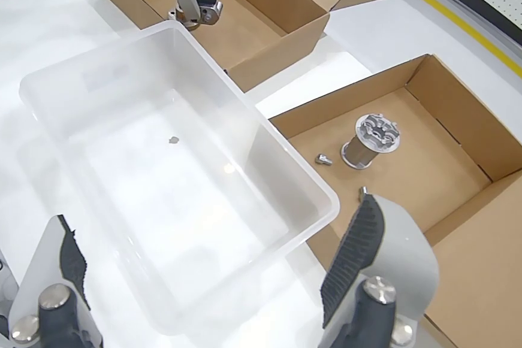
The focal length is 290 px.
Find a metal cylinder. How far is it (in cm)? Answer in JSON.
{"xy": [377, 134], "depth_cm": 34.9}
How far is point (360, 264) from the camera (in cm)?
8.5
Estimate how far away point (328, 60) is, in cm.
48.4
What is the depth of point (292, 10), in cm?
46.4
